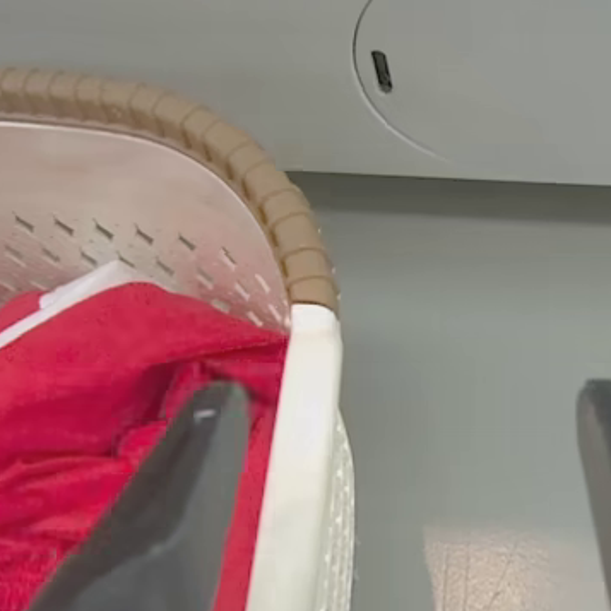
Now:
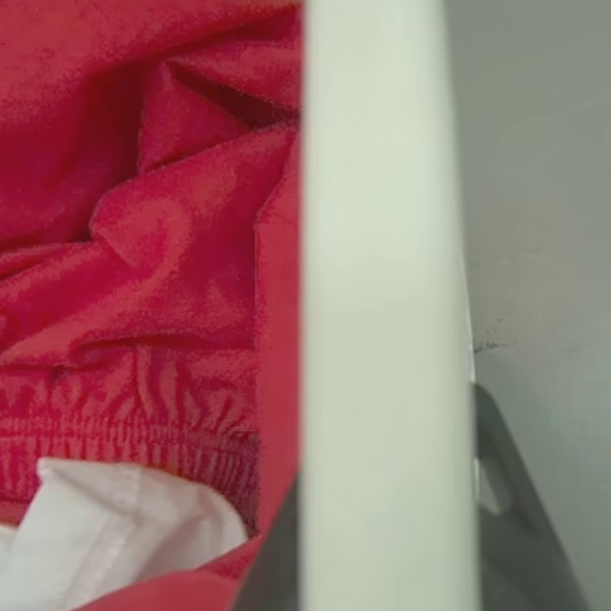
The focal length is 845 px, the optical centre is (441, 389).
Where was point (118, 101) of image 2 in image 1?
moved
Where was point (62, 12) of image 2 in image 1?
moved
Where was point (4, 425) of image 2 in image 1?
moved
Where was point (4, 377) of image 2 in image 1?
moved
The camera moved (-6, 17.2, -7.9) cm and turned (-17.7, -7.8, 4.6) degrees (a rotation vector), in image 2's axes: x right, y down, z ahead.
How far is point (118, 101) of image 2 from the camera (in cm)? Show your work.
Match in image 1: it moved, so can't triangulate
Depth: about 15.5 cm
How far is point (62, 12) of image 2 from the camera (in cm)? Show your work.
Match in image 1: it moved, so can't triangulate
Depth: about 14.5 cm
